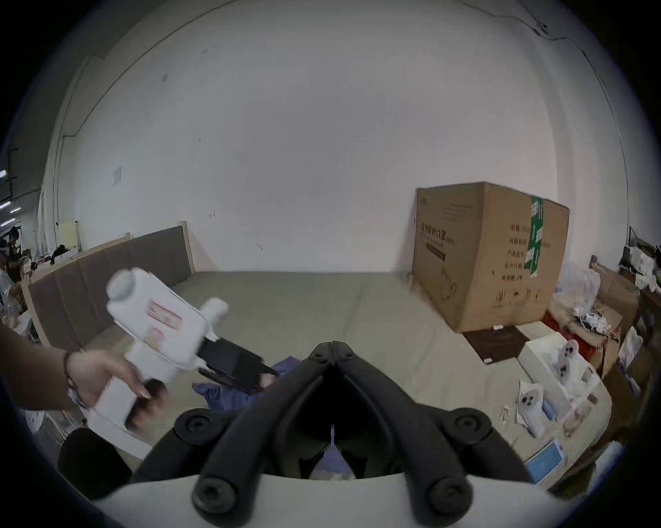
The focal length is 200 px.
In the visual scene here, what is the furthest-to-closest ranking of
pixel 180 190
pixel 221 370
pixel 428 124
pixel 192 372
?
1. pixel 180 190
2. pixel 428 124
3. pixel 192 372
4. pixel 221 370

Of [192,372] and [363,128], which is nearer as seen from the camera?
[192,372]

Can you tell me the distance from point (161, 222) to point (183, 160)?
21.05 inches

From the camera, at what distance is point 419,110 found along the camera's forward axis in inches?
32.08

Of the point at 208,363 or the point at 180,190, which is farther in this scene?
the point at 180,190

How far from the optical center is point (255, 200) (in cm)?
106.3

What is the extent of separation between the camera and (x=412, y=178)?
0.957 m

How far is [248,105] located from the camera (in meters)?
0.873

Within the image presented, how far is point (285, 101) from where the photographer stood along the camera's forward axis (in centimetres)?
86.1

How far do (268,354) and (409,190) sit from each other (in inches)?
40.40

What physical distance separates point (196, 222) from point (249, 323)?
0.941 meters

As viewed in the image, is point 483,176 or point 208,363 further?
point 483,176

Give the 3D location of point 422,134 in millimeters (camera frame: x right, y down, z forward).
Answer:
(521, -732, 864)

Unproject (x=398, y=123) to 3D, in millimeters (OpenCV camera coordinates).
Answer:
(376, -785, 861)

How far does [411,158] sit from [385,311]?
0.825 m

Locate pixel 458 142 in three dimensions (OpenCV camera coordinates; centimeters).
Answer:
(75.8, -72.1, 84.3)

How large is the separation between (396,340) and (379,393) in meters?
0.560

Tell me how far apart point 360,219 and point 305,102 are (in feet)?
2.508

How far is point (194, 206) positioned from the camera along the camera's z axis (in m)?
1.095

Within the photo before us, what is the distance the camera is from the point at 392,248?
3.576 feet

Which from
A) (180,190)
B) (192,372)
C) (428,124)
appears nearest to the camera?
(192,372)

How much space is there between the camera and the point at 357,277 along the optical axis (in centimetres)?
106.3

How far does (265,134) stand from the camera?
3.067 ft
